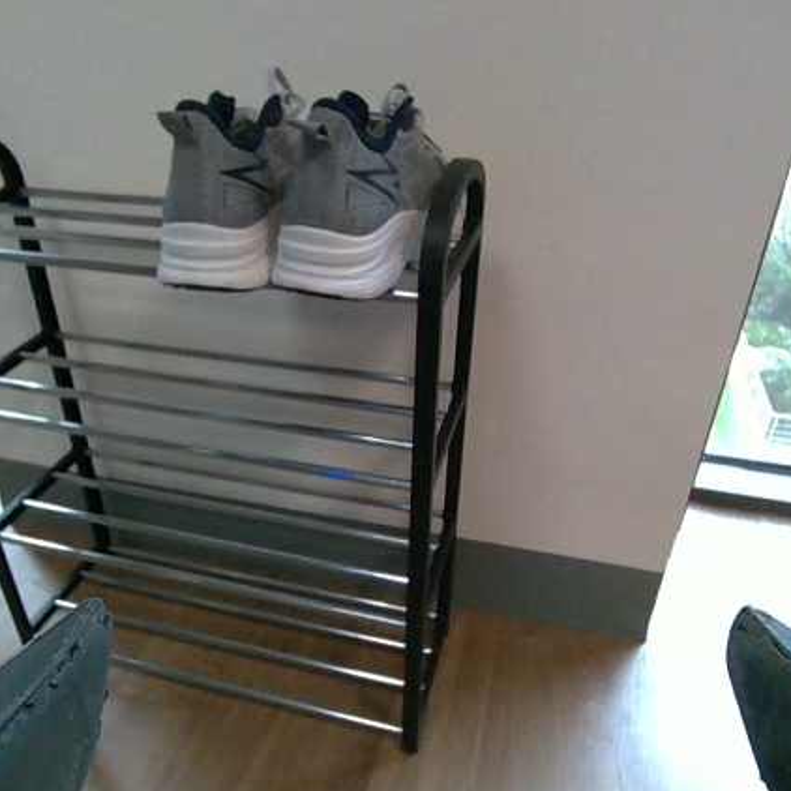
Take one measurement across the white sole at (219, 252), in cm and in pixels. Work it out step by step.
Actual span ~ 8.4 cm
Edge pixels: (162, 252), (272, 252)
Span in pixels = 272 - 162 = 110 px
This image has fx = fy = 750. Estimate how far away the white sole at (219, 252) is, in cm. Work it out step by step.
Distance from the camera = focal length * actual span / span in pixels = 750 * 8.4 / 110 = 57.3 cm
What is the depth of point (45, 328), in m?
0.824
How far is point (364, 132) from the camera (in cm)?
49.6
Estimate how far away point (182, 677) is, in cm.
88.0
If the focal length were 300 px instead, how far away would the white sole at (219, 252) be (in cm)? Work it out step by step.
Distance from the camera = focal length * actual span / span in pixels = 300 * 8.4 / 110 = 22.9 cm
